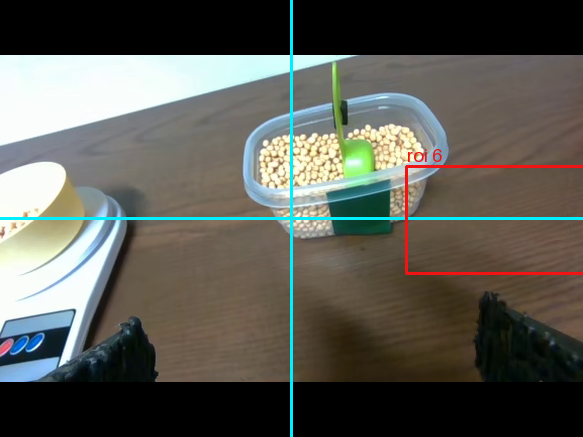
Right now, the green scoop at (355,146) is 21.2 cm from the gripper tips.
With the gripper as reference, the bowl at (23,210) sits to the left.
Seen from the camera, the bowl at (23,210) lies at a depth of 33.9 cm.
